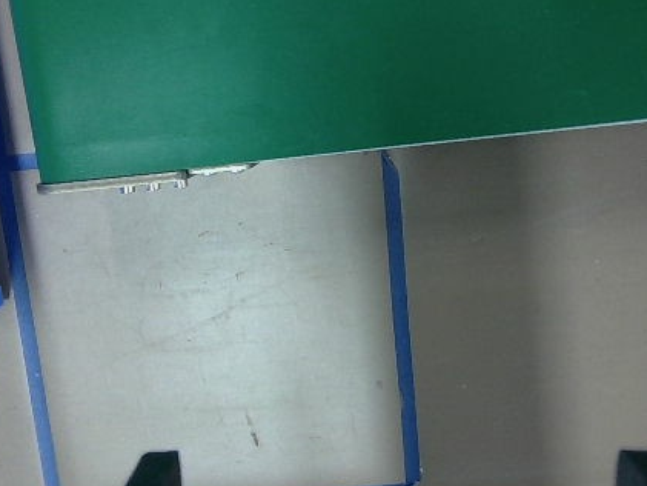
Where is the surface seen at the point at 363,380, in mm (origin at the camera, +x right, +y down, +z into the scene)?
(26, 89, 467)

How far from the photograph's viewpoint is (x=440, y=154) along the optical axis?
1.426ft

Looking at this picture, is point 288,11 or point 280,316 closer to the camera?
point 288,11

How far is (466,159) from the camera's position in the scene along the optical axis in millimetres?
434

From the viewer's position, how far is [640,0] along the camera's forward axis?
13.66 inches

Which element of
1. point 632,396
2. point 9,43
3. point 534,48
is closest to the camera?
point 534,48

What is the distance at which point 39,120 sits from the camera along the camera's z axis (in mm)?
374

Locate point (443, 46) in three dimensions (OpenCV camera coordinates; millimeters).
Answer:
(61, -99, 355)

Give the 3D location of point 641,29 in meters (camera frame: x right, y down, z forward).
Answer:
(0.160, -0.107, 0.349)

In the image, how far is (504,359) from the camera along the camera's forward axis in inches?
18.13

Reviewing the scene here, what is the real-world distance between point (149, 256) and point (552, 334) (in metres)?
0.26

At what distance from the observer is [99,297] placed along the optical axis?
0.46 metres

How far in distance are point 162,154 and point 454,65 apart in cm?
15.7

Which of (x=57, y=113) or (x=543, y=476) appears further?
(x=543, y=476)

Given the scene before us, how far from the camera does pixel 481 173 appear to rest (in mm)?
436

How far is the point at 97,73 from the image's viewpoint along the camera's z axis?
367 millimetres

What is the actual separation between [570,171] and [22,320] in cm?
35.9

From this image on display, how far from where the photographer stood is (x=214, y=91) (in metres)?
0.36

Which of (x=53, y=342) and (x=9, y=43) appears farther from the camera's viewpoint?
(x=53, y=342)

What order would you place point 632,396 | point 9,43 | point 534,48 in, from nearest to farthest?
1. point 534,48
2. point 9,43
3. point 632,396

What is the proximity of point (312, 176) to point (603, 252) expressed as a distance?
0.19 meters

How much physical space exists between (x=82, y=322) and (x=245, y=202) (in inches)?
5.19

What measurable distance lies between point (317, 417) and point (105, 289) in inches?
6.28
